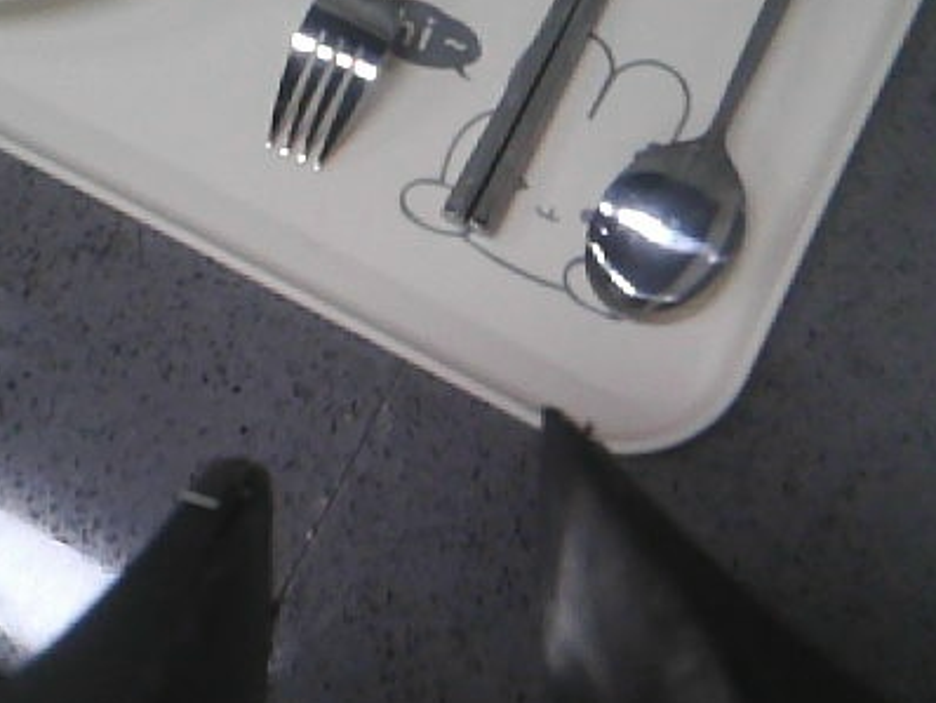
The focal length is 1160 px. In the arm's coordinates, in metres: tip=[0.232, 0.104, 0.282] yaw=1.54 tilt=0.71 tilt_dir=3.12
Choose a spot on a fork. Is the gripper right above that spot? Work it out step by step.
Fork: at (351, 24)
Where the gripper would land: (419, 599)
Error right in the image ≈ -0.014 m
Error up in the image ≈ 0.144 m
Image right, in the arm's axes = (cos(yaw), sin(yaw)) = (cos(1.54), sin(1.54)) = (0.031, 1.000)
Image up, in the arm's axes = (-sin(yaw), cos(yaw)) = (-1.000, 0.031)
Move = error right × image right + error up × image up = -0.014 × (0.031, 1.000) + 0.144 × (-1.000, 0.031) = (-0.144, -0.010) m
Goal = tip + move = (0.232, 0.104) + (-0.144, -0.010) = (0.088, 0.094) m
Length of the move = √((-0.144)² + (-0.010)²) = 0.144 m
Lined up (within 0.02 m)? 0.144 ≥ 0.02, so no
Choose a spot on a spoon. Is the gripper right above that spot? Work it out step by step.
Spoon: at (669, 222)
Where the gripper would land: (419, 599)
Error right in the image ≈ 0.066 m
Error up in the image ≈ 0.091 m
Image right, in the arm's axes = (cos(yaw), sin(yaw)) = (cos(1.54), sin(1.54)) = (0.031, 1.000)
Image up, in the arm's axes = (-sin(yaw), cos(yaw)) = (-1.000, 0.031)
Move = error right × image right + error up × image up = 0.066 × (0.031, 1.000) + 0.091 × (-1.000, 0.031) = (-0.089, 0.069) m
Goal = tip + move = (0.232, 0.104) + (-0.089, 0.069) = (0.143, 0.173) m
Length of the move = √((-0.089)² + 0.069²) = 0.113 m
Lined up (within 0.02 m)? 0.113 ≥ 0.02, so no
